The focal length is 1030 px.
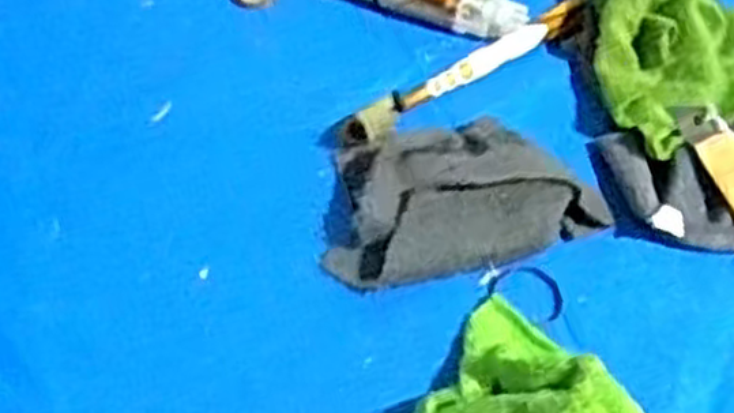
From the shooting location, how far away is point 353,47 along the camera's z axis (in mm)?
501

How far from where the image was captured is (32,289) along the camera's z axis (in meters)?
0.40

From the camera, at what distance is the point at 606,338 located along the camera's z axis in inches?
16.24

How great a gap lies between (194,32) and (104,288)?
0.500ft

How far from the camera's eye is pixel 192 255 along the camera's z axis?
420mm

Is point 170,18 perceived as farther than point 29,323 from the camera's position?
Yes

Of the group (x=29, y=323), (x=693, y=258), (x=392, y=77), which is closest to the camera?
(x=29, y=323)

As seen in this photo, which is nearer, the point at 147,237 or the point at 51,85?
the point at 147,237

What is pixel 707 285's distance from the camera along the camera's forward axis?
1.417 feet

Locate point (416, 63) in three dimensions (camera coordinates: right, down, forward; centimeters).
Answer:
(2.3, -6.9, 49.7)

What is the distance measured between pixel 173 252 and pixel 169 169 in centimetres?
4.5

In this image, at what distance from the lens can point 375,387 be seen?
0.39 m

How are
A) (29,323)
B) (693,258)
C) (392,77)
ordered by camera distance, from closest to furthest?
(29,323), (693,258), (392,77)

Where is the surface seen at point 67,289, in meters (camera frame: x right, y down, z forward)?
(-0.120, 0.033, 0.405)

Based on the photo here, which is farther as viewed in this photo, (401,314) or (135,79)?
(135,79)

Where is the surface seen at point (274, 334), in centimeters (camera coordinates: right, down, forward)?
(-3.6, 5.0, 40.2)

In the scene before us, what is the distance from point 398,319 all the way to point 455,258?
34 mm

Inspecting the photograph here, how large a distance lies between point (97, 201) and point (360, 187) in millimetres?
112

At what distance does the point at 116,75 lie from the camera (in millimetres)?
480

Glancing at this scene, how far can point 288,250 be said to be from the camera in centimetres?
42.7

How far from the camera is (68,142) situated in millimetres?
451

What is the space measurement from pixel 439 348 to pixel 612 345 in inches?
2.71
